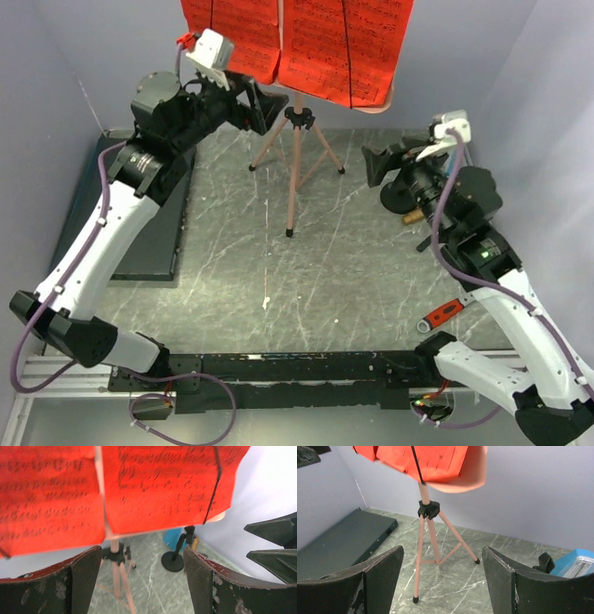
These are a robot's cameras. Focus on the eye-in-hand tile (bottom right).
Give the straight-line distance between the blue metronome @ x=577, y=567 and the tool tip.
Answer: 41.1 cm.
